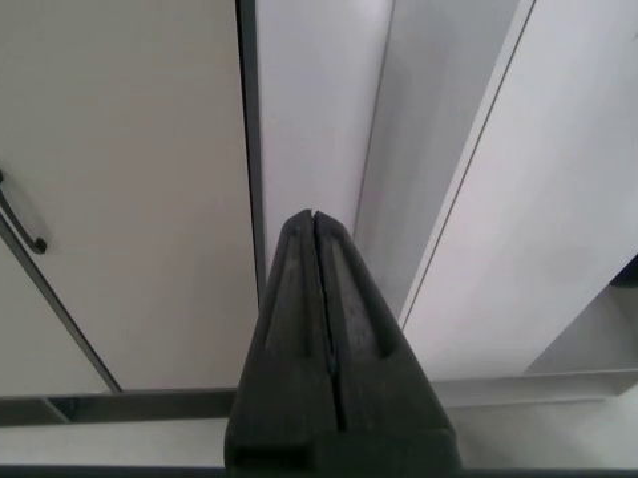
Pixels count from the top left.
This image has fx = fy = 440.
(1) Would the surface at (476,96) be more than 20 centimetres from the camera in this shot? (Y/N)
Solution: Y.
(2) For this image, is the surface at (31,244) less than 20 centimetres away from the camera? (Y/N)
Solution: N.
(3) Range to the surface at (484,201)? Measure in cm. Roughly is fine.
Solution: 42 centimetres or so.
(4) Check which of the surface at (484,175) and the surface at (311,59) is farther from the camera.
Solution: Looks like the surface at (311,59).
(5) Say the depth of the surface at (225,371). Measure in cm. Roughly is fine.
Solution: About 62 centimetres.
